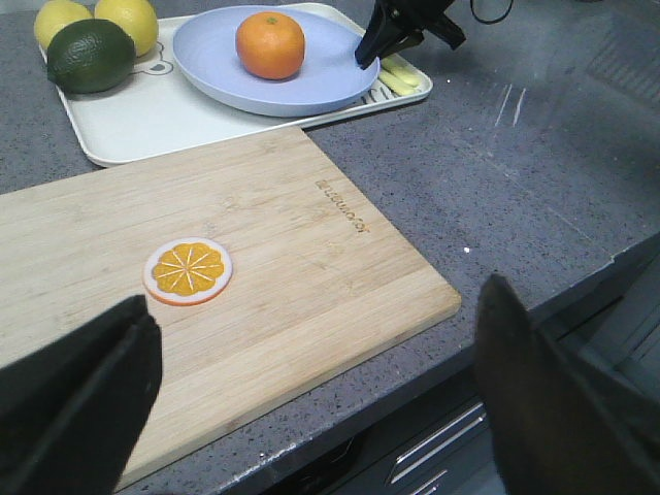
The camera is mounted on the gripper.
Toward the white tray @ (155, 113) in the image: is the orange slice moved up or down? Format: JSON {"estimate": "up"}
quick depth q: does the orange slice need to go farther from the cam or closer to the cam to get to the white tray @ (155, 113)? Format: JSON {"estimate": "farther"}
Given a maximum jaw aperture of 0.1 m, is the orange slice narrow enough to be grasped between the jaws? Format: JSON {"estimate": true}
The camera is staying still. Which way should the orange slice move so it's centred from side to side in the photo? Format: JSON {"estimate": "right"}
